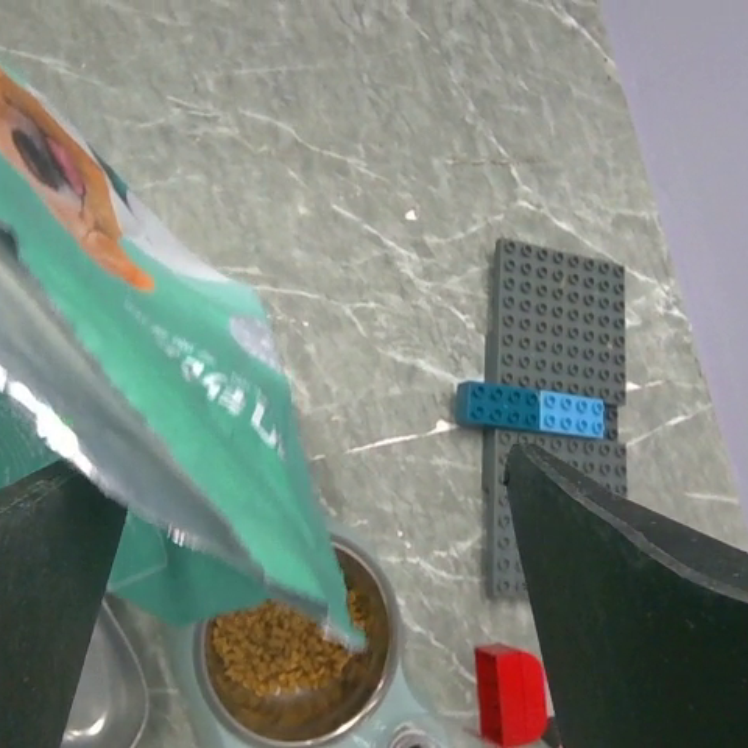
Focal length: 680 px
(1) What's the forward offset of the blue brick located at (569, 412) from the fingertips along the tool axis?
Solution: about 0.245 meters
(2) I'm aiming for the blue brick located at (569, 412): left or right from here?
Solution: right
